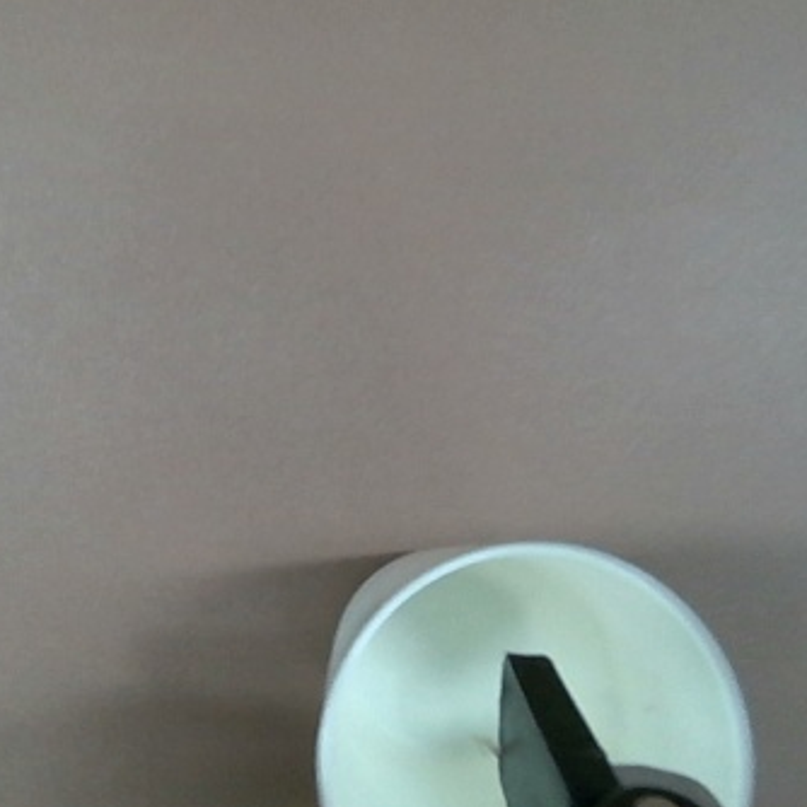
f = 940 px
The gripper is lined up with the cup seen at <433, 776> once it moves 5 cm to the right and 5 cm down.
The cup seen at <433, 776> lies ahead of the gripper tips, along the gripper axis, by 7 cm.
